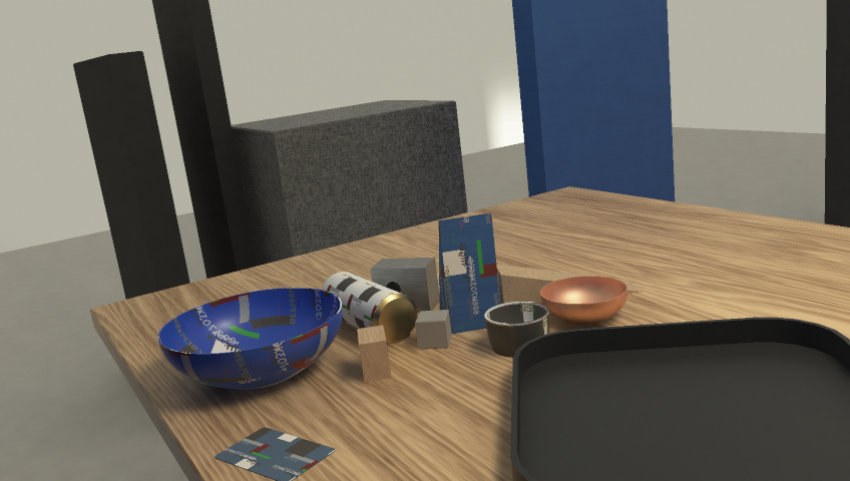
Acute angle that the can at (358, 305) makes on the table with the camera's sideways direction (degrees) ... 57 degrees
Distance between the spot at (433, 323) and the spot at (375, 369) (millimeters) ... 84 millimetres
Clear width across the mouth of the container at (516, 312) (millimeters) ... 58 millimetres
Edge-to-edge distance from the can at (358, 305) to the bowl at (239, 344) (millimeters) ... 25 millimetres
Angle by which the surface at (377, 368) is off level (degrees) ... 90 degrees
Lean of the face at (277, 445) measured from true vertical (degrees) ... 90 degrees
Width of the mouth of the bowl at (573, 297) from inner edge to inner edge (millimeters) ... 87 millimetres
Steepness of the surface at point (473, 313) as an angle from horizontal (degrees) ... 90 degrees
